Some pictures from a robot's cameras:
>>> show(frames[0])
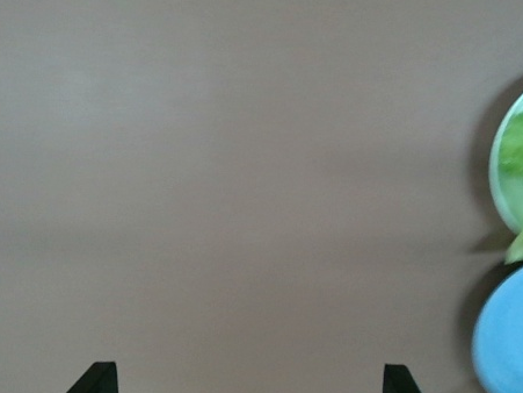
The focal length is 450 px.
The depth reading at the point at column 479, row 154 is 47.7 cm.
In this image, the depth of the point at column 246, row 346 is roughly 52.1 cm.
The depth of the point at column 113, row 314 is 51.9 cm.
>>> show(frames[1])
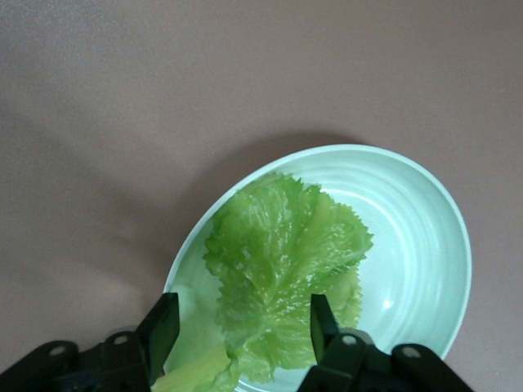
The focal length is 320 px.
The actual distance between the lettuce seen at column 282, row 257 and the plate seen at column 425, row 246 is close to 10.0 cm.
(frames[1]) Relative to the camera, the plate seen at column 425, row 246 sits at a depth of 20.7 cm.
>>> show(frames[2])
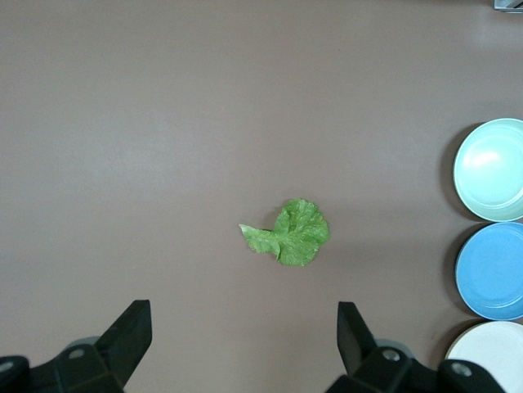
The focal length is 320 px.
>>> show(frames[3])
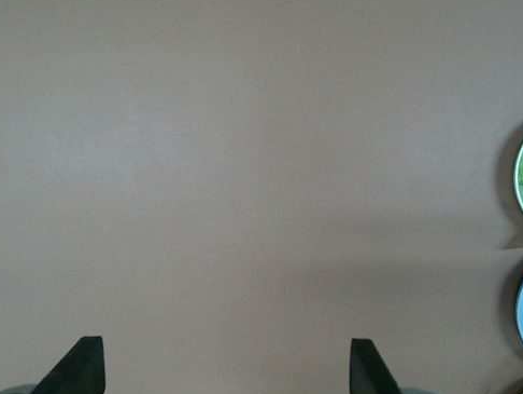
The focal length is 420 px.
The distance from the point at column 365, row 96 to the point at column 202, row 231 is 31.3 cm.
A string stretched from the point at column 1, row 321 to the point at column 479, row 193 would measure 75.2 cm.
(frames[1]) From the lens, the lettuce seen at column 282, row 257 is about 17.7 cm away.
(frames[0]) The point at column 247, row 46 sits 46.6 cm from the camera.
